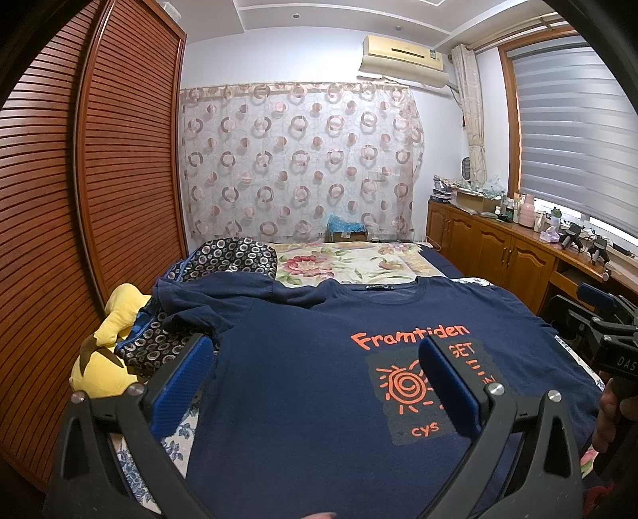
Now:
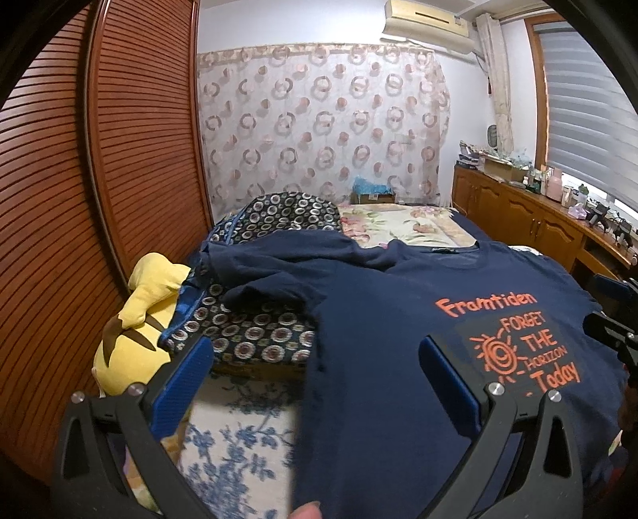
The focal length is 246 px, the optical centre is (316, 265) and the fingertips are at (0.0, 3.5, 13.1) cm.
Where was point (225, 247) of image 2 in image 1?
[170, 283]
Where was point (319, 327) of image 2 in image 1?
[220, 349]
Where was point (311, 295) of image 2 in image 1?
[219, 324]
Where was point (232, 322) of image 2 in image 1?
[167, 341]
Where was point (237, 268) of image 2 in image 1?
[174, 301]
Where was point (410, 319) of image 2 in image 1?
[320, 350]
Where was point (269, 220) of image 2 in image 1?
[214, 262]
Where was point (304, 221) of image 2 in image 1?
[241, 264]
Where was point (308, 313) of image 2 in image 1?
[215, 337]
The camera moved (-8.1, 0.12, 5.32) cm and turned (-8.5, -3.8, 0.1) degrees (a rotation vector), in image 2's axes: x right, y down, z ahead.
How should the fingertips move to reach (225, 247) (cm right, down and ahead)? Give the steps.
In image 1: (170, 283)
Lens distortion: too large to triangulate
Depth ≈ 25.5 cm
Right of the camera ≈ -10.0 cm
Down from the camera ≈ -2.0 cm
Offset = (right, down, depth) - fingertips = (-10.0, -2.0, 25.5) - (0.0, 3.5, 13.1) = (-10.0, -5.5, 12.4) cm
Between the fingers? no
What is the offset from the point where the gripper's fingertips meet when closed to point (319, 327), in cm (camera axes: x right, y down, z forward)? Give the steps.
In image 1: (220, 349)
Lens distortion: too large to triangulate
Depth ≈ 19.3 cm
Right of the camera = (x - centre x) · depth / focal length = (319 - 316) · 19.3 / 246 = 0.2 cm
Down from the camera = (y - centre y) · depth / focal length = (327 - 265) · 19.3 / 246 = 4.9 cm
Offset = (right, down, depth) - fingertips = (0.2, 4.9, 19.3) - (0.0, 3.5, 13.1) = (0.2, 1.4, 6.2) cm
Between the fingers? no
